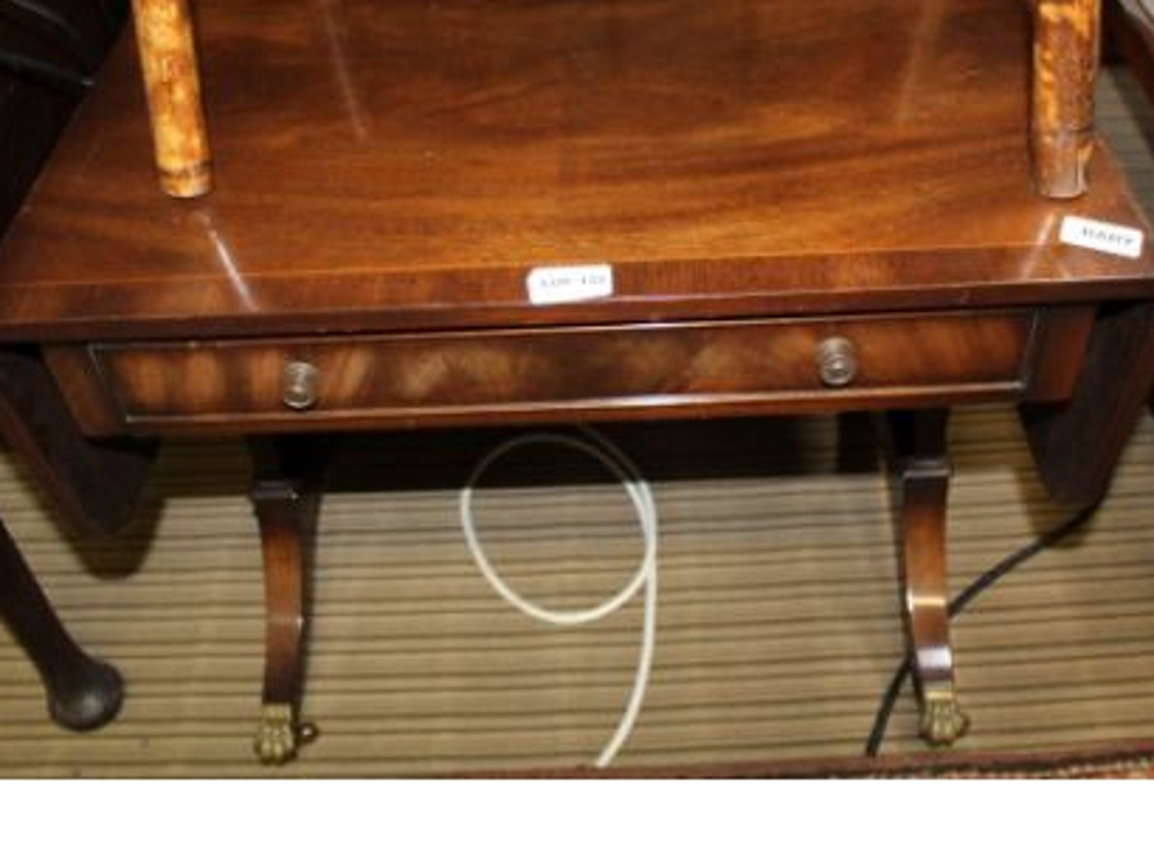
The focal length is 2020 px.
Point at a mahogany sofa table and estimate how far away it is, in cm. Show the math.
Pixel: (569, 144)
Edge pixels: (4, 246), (1118, 178)
Span in the image = √((1118 − 4)² + (246 − 178)²) = 1116 px
Real span ≈ 71.8 cm
Depth = focal length × real span ÷ span in the image = 2020 × 71.8 ÷ 1116 = 130.0 cm
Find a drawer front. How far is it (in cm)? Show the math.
Pixel: (547, 370)
Edge pixels: (66, 386), (1045, 336)
Span in the image = √((1045 − 66)² + (386 − 336)²) = 980 px
Real span ≈ 62.1 cm
Depth = focal length × real span ÷ span in the image = 2020 × 62.1 ÷ 980 = 128.0 cm
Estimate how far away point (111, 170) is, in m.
1.334
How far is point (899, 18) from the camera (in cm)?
140.8
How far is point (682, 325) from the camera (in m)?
1.245
